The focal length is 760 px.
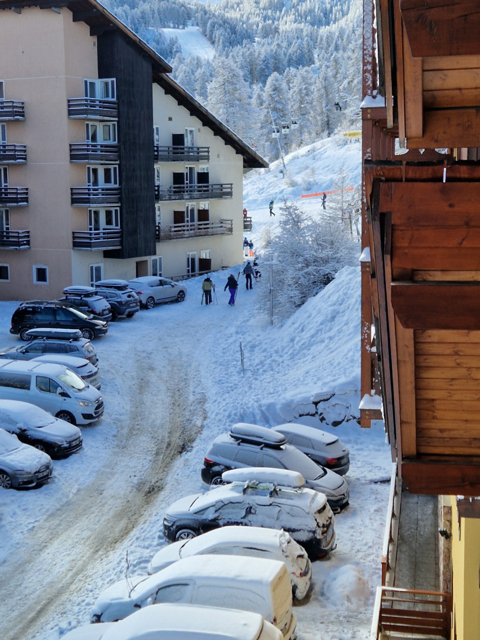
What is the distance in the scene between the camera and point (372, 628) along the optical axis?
10906 millimetres

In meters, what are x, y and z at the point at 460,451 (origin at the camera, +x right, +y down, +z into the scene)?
(1.49, 0.89, 5.10)

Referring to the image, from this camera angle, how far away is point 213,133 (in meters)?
49.7

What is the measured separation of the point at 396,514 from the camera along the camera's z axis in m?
16.6

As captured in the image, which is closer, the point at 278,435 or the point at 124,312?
the point at 278,435

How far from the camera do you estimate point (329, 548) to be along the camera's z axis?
1492cm

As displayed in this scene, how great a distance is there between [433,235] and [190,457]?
17544 millimetres

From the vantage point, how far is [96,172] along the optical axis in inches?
1630

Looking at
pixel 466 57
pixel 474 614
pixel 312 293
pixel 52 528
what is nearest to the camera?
pixel 466 57

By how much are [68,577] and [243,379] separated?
12.8 meters

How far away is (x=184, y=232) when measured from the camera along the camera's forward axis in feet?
154

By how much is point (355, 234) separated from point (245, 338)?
71.0 ft

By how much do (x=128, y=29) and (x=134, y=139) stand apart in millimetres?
5802

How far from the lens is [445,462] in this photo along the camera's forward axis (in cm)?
508

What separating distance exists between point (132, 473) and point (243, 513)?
5315 mm

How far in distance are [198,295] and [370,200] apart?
128 feet

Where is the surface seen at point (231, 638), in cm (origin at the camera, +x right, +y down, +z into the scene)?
(-11, 403, 953)

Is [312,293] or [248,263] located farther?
[248,263]

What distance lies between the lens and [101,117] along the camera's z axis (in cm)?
4023

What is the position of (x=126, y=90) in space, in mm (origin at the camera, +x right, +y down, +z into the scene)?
(-6241, -12593, 41585)

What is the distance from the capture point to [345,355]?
25325mm

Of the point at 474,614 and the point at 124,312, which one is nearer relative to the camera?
the point at 474,614

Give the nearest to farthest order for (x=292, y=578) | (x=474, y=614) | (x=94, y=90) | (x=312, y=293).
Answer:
1. (x=474, y=614)
2. (x=292, y=578)
3. (x=312, y=293)
4. (x=94, y=90)
